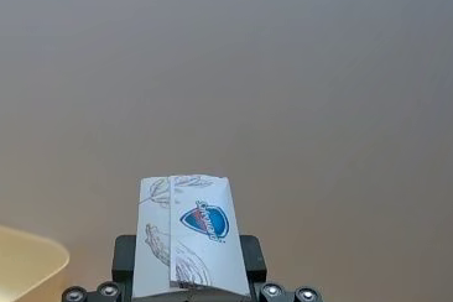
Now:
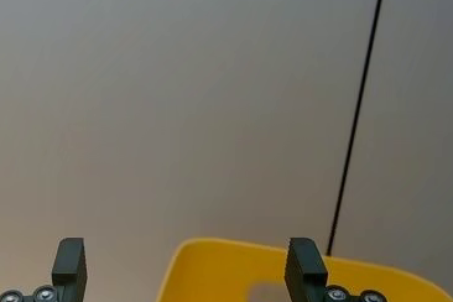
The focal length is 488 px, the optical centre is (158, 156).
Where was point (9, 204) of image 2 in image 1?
hidden
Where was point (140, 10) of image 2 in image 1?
[403, 74]
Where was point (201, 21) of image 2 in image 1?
out of view
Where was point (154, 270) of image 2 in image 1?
out of view
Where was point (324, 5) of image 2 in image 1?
out of view
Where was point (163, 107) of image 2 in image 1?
[422, 178]
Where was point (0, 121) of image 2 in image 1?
[241, 179]
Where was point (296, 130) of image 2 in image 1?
out of view
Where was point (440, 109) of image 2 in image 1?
out of view
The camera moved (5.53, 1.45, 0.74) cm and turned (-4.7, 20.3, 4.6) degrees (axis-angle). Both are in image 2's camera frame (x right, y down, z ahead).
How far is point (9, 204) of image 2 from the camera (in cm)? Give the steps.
In image 1: hidden, so can't triangulate
Depth ≈ 43.2 cm
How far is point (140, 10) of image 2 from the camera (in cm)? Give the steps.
In image 1: (403, 74)
Lens distortion: small
With the camera's turn undone = (403, 74) rotated by (4.7, -20.3, -4.6) degrees = (207, 31)
Disparity in x = 207 − 140 = 67 px
Pixels from centre = 207 − 158 = 49 px
Depth = (focal length × move right − pixels from centre × move ahead) ÷ disparity = (488 × 5.53 − 49 × 0.74) ÷ 67 = (2698.64 − 36.26) ÷ 67 = 2662.38 ÷ 67 = 39.7 cm
